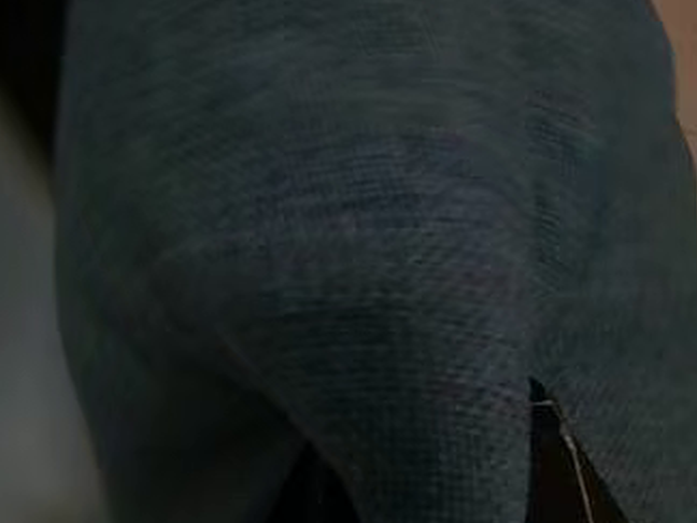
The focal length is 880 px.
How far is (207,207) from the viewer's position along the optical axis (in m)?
0.087

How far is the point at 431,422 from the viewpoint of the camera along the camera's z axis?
0.068 metres

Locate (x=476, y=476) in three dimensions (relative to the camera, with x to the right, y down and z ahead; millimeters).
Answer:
(10, 17, 68)

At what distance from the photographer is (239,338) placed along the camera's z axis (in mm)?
77

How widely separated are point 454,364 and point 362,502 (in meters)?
0.013

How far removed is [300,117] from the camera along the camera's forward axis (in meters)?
0.089

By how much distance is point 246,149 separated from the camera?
0.089 m

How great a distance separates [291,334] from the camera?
0.073 metres

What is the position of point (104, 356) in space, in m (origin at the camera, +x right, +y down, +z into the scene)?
(-0.033, 0.013, 0.118)

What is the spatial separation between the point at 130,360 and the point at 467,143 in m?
0.054

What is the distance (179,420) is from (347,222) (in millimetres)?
45

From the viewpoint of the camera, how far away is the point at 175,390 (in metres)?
0.105

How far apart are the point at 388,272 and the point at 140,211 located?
37 millimetres

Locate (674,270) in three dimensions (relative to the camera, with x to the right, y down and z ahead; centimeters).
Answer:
(4.9, 0.1, 13.2)

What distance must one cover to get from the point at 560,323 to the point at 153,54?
0.196 ft

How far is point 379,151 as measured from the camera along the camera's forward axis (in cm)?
8.2

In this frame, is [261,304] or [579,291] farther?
[579,291]

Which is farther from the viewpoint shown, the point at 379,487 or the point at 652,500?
the point at 652,500

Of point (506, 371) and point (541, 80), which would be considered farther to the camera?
point (541, 80)

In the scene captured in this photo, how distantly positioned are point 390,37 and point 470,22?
1.1 centimetres

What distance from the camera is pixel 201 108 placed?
0.097 metres
